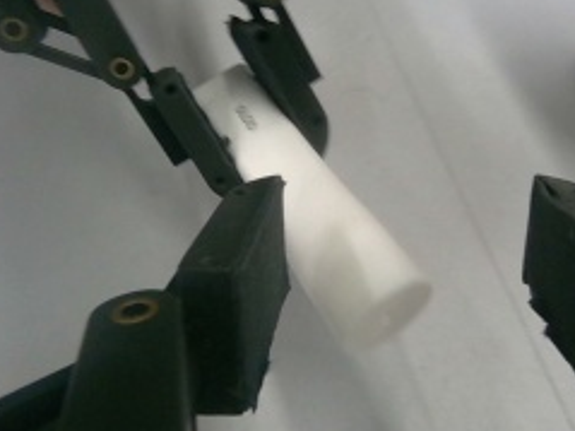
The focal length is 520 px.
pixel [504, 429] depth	149 mm
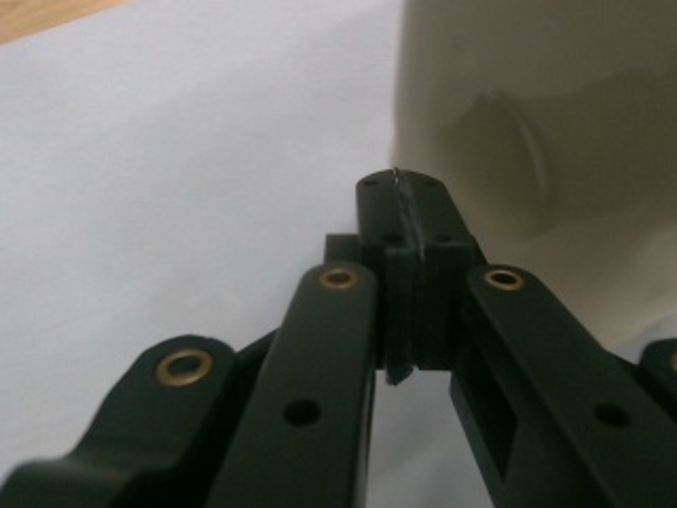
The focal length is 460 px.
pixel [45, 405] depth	130 mm
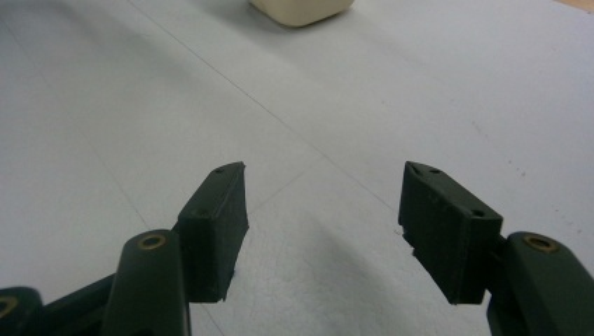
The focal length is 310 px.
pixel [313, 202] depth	152 mm
